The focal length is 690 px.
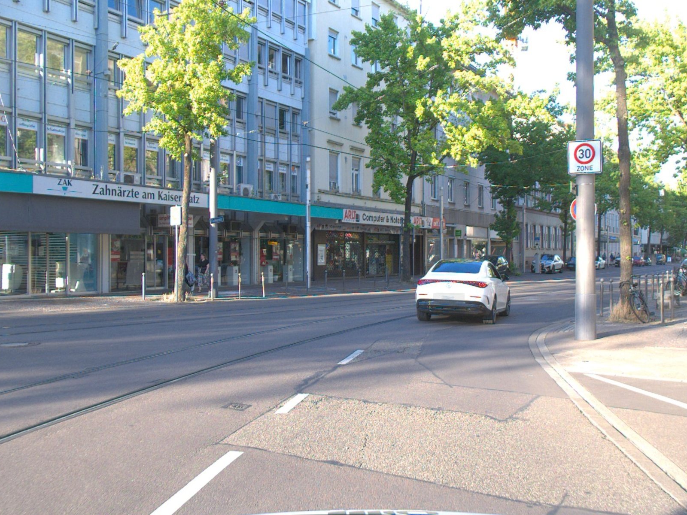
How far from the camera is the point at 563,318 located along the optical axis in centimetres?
1786

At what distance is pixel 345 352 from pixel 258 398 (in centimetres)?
384

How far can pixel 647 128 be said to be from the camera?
112 feet

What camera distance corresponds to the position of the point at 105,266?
27.1 metres

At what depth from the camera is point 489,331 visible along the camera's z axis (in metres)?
14.6

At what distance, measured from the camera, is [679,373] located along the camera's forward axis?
365 inches

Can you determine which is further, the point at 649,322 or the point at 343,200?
the point at 343,200

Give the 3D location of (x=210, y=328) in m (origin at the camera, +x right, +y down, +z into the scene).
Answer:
(-2.78, 1.42, 14.45)

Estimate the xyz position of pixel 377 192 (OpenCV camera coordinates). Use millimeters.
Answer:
(2262, -4160, 46126)

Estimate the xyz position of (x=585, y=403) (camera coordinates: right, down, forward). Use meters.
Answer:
(2.61, 1.50, 7.48)

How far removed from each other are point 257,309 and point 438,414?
13997mm

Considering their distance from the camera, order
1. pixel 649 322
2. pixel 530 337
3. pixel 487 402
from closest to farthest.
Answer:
pixel 487 402 → pixel 530 337 → pixel 649 322

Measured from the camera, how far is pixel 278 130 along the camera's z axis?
37.3m

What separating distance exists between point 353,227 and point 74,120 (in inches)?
790

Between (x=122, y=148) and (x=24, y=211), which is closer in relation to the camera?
(x=24, y=211)

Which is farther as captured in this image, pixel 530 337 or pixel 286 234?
pixel 286 234

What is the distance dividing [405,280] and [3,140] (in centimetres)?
2180

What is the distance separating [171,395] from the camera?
25.2 feet

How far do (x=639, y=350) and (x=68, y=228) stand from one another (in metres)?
18.7

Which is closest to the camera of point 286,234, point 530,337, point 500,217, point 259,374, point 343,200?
point 259,374

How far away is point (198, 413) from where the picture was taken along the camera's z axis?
6.75m

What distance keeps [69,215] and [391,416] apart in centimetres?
1947

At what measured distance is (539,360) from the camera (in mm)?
10563
